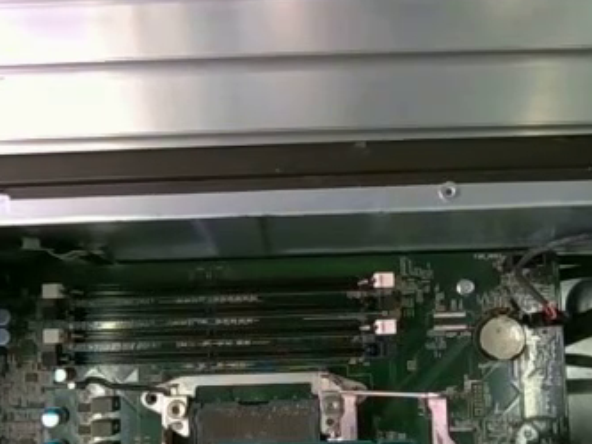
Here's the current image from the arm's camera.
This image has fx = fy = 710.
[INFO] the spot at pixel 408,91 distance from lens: 36.0 centimetres
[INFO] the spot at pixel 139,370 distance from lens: 31.8 centimetres
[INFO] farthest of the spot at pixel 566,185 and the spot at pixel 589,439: the spot at pixel 589,439
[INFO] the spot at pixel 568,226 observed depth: 27.0 centimetres
